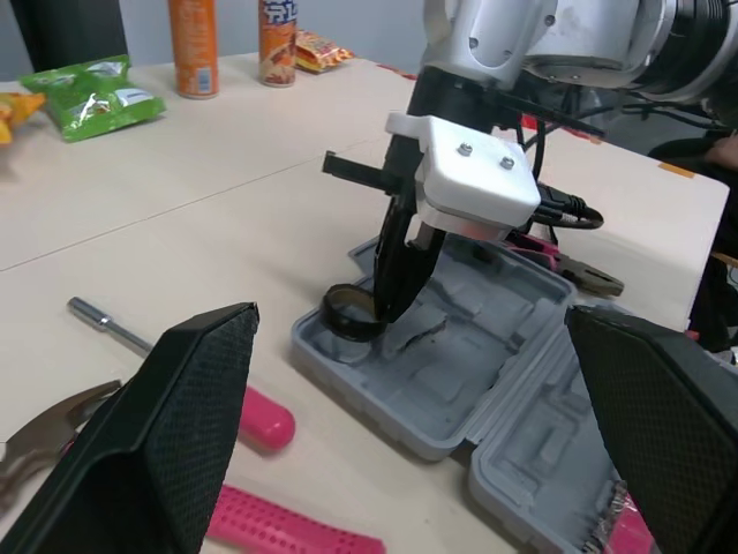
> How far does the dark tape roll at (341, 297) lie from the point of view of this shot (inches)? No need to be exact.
about 11 in
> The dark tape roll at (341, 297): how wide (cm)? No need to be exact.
about 3 cm
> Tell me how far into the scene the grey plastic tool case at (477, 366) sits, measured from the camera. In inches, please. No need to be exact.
about 11 in
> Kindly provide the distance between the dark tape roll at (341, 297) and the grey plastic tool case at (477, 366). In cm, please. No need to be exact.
about 10 cm
